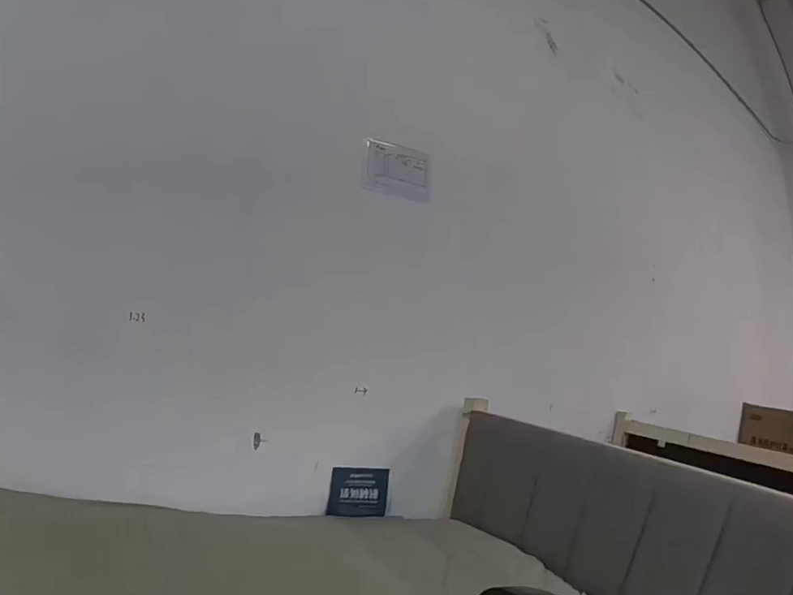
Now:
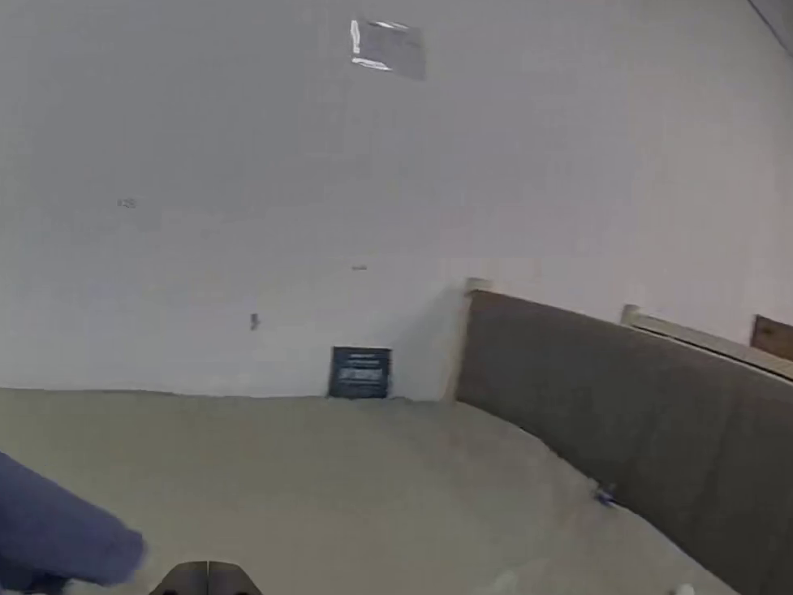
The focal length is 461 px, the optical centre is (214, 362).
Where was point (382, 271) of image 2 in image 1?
[382, 392]
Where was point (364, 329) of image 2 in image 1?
[363, 449]
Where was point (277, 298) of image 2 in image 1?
[279, 418]
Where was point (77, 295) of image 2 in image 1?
[82, 404]
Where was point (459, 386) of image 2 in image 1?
[454, 505]
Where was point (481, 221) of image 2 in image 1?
[478, 340]
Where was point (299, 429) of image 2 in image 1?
[300, 551]
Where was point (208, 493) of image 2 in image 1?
out of view
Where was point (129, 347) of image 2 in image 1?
[131, 459]
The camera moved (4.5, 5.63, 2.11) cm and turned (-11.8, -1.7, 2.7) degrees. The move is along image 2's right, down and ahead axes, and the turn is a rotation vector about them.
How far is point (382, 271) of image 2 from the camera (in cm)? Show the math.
Match in image 1: (382, 392)
Lens distortion: too large to triangulate
Estimated depth: about 118.4 cm
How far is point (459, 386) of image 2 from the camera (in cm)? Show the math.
Match in image 1: (454, 505)
Lens distortion: too large to triangulate
Estimated depth: about 115.4 cm
